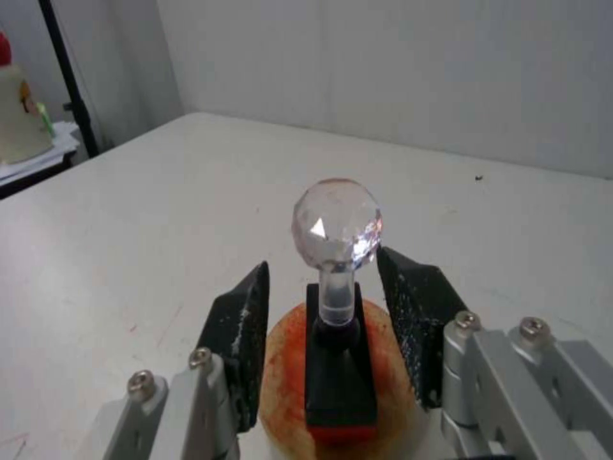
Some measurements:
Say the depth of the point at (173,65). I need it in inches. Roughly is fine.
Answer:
I'd estimate 21 inches.
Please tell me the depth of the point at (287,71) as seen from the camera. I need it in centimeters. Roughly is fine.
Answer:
That's 36 centimeters.
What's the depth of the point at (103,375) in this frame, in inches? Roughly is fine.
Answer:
It's 6 inches away.
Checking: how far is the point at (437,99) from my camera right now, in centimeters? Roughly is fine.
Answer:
The depth is 26 centimeters.
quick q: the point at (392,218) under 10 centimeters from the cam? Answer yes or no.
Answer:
no
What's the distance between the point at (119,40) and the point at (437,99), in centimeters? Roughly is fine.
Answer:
About 67 centimeters.
